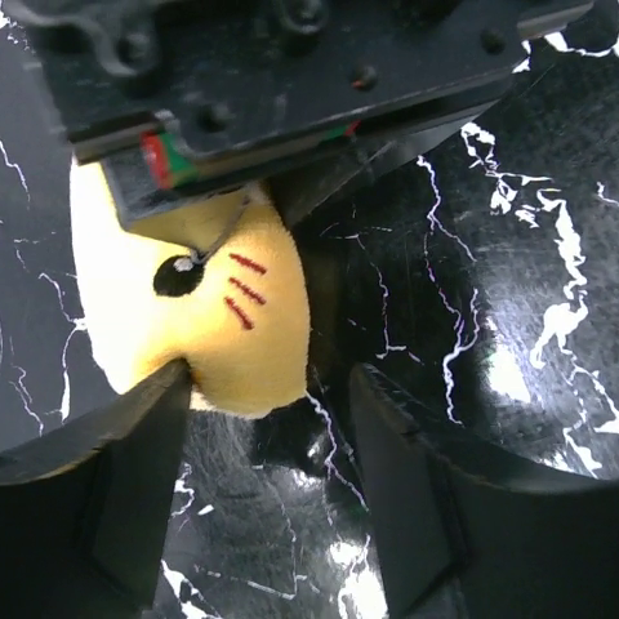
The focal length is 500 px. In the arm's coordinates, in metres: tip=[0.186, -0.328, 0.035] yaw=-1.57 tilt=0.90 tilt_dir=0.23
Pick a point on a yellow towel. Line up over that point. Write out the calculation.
Yellow towel: at (240, 329)
Going straight down, the gripper lands at: (268, 379)
Offset right in the image ≈ -0.004 m
Offset up in the image ≈ 0.015 m
Image right, in the arm's axes = (cos(yaw), sin(yaw)) = (cos(-1.57), sin(-1.57)) = (0.001, -1.000)
Image up, in the arm's axes = (-sin(yaw), cos(yaw)) = (1.000, 0.001)
Move = offset right · image right + offset up · image up = -0.004 · (0.001, -1.000) + 0.015 · (1.000, 0.001) = (0.015, 0.004) m
New position = tip + move = (0.186, -0.328) + (0.015, 0.004) = (0.201, -0.324) m
Distance to move = √(0.015² + 0.004²) = 0.016 m
Lined up before the move (within 0.02 m)? 0.016 < 0.02, so yes
